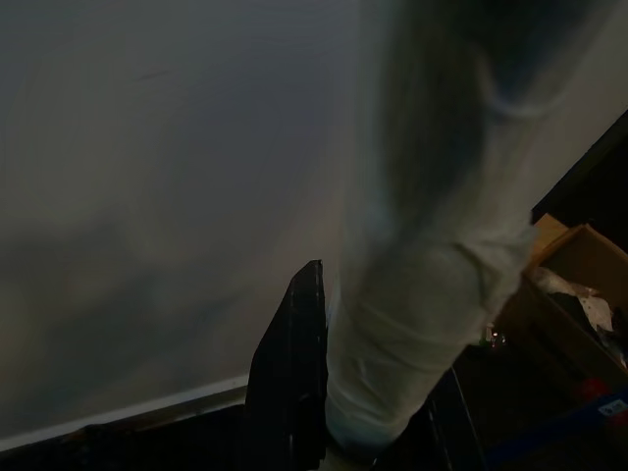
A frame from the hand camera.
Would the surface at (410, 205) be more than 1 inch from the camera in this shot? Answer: Yes.
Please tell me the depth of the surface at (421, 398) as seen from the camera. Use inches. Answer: About 2.4 inches.
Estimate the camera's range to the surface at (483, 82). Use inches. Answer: Around 1.8 inches.
